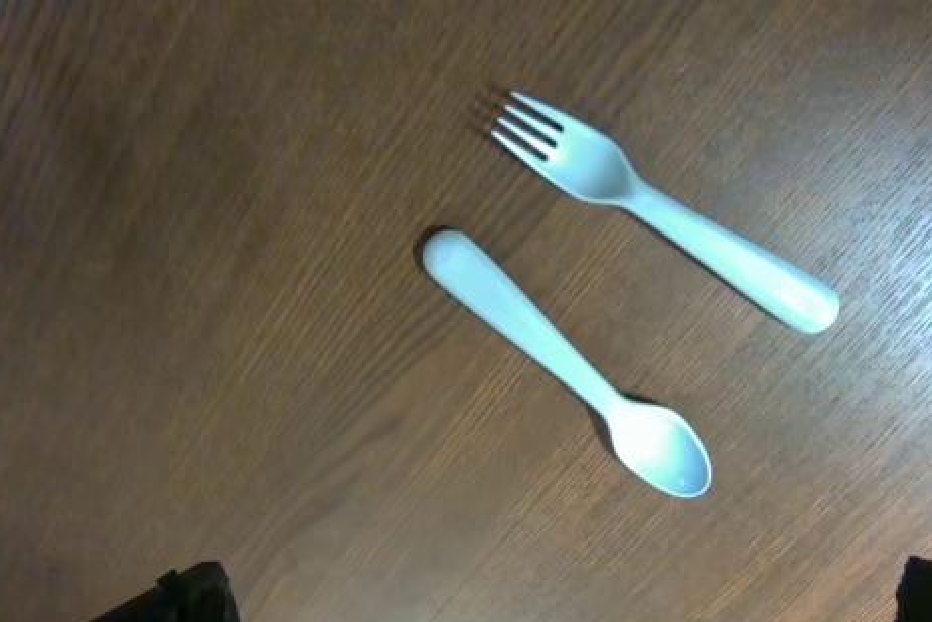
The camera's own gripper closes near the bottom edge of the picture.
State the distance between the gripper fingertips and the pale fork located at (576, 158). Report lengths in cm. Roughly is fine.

19

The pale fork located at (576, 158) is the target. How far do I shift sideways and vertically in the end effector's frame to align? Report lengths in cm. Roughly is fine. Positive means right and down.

[1, -4]

